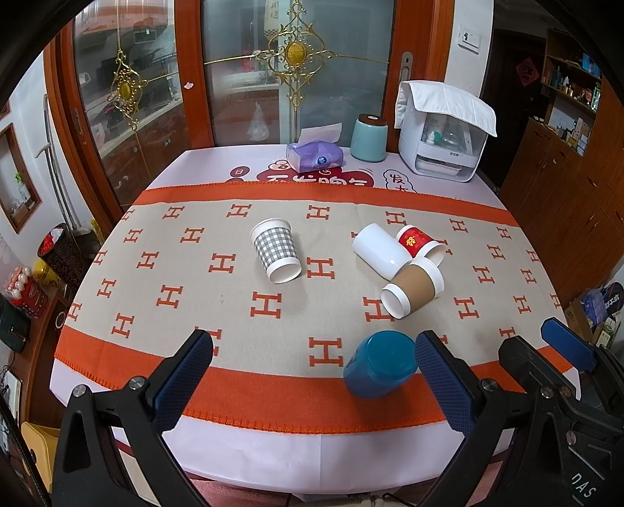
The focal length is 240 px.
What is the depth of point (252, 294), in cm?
36.9
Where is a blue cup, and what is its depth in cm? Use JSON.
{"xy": [382, 363], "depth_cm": 20.9}
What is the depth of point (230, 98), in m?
0.638
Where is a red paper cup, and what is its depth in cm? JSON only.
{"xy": [419, 243], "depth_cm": 37.3}
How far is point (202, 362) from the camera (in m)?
0.099
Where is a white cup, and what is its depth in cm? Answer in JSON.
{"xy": [382, 252], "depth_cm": 37.4}
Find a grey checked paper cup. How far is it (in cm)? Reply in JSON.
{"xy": [272, 238], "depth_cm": 36.2}
